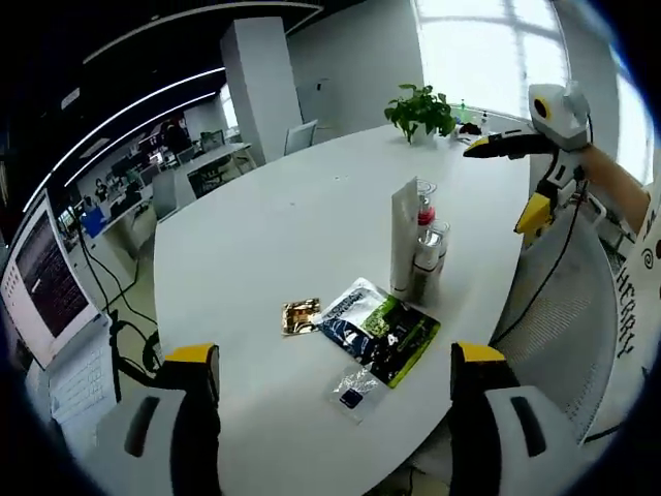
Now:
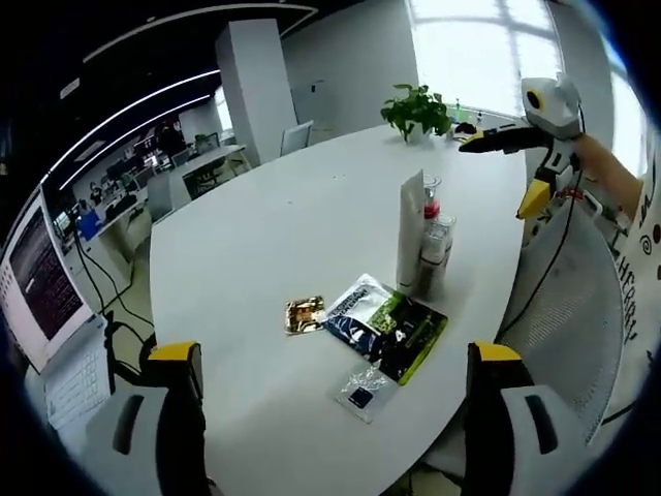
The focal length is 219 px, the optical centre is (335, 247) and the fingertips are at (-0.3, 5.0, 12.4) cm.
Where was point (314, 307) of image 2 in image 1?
[310, 309]
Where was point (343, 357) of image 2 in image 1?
[336, 358]
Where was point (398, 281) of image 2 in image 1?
[392, 286]
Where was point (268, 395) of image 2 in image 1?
[265, 394]
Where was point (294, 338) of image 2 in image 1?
[290, 339]
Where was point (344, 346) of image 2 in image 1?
[337, 348]
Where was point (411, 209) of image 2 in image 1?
[403, 217]
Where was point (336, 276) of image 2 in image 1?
[334, 278]
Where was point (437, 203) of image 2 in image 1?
[432, 209]
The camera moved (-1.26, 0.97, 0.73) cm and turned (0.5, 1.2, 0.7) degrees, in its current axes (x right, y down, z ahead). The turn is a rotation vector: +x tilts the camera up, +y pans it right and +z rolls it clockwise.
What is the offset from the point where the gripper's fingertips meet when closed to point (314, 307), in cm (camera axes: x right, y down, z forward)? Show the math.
In image 1: (310, 309)
Lens distortion: small
Without the rotation = (310, 309) rotated by (-0.5, -1.2, -0.7) degrees = (306, 312)
Shift in x = 306 - 314 = -8 px, too small to triangulate
Estimated depth ≈ 33.2 cm
Right of the camera ≈ -3.3 cm
Down from the camera ≈ 9.4 cm
From the fingertips = (right, down, depth) - fingertips = (-3.3, 9.4, 33.2) - (-0.3, 5.0, 12.4) = (-3.0, 4.4, 20.8) cm
Between the fingers? no
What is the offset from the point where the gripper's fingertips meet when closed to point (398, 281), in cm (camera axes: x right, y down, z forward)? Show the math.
In image 1: (392, 286)
Lens distortion: small
Without the rotation = (392, 286) rotated by (-0.5, -1.2, -0.7) degrees = (388, 287)
Shift in x = 388 - 398 = -10 px
Pixels from centre = 388 - 335 = 53 px
Depth = (focal length × move right - pixels from centre × move ahead) / shift = (219 × (-1.26) - 53 × 0.73) / (-10) = (-275.94 - 38.69) / (-10) = -314.63 / (-10) = 31.5 cm
Right of the camera ≈ 9.4 cm
Down from the camera ≈ 5.1 cm
From the fingertips = (right, down, depth) - fingertips = (9.4, 5.1, 31.5) - (-0.3, 5.0, 12.4) = (9.7, 0.1, 19.1) cm
Between the fingers? no
